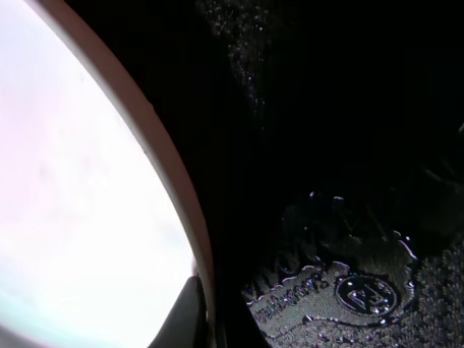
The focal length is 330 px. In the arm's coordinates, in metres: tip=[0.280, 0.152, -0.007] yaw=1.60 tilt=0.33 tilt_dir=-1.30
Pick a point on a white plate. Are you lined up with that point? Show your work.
White plate: at (31, 152)
Where the gripper would land: (214, 285)
Error right in the picture ≈ -0.061 m
Error up in the picture ≈ 0.035 m
Picture right, in the arm's axes = (cos(yaw), sin(yaw)) = (cos(1.60), sin(1.60)) = (-0.029, 1.000)
Picture up, in the arm's axes = (-sin(yaw), cos(yaw)) = (-1.000, -0.029)
Move = error right × picture right + error up × picture up = -0.061 × (-0.029, 1.000) + 0.035 × (-1.000, -0.029) = (-0.033, -0.062) m
Target = tip + move = (0.280, 0.152) + (-0.033, -0.062) = (0.247, 0.090) m
Length of the move = √((-0.033)² + (-0.062)²) = 0.070 m
Lined up (within 0.02 m)? 0.070 ≥ 0.02, so no
